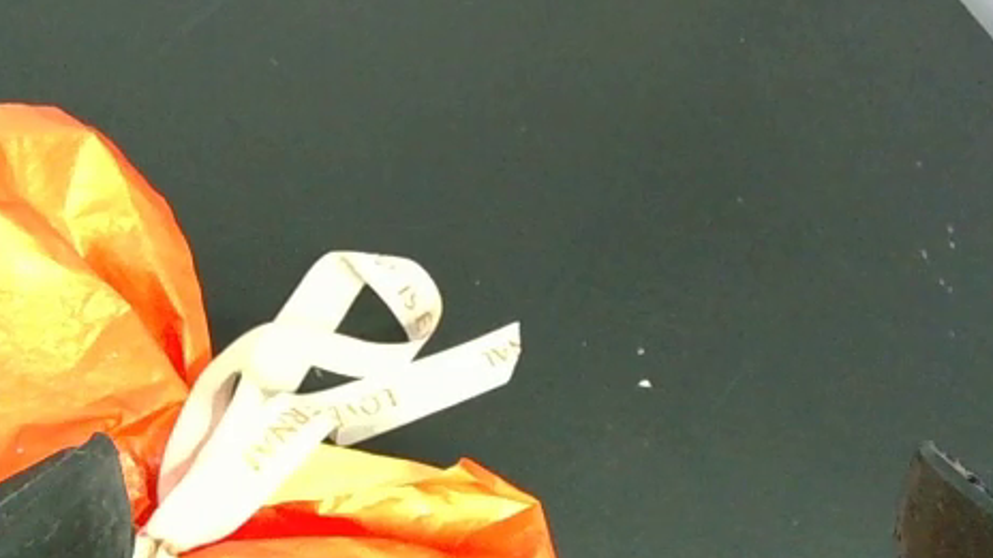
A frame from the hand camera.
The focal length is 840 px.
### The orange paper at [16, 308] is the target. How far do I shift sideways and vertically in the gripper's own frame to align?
left 16.2 centimetres; down 7.3 centimetres

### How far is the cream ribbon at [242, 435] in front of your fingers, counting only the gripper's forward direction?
15.3 centimetres

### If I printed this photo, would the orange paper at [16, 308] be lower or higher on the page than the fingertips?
higher

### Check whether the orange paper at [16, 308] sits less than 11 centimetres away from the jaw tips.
no

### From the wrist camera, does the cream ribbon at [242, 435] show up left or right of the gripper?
left

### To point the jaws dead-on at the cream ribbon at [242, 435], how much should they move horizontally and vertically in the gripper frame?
left 9.5 centimetres; down 12.4 centimetres

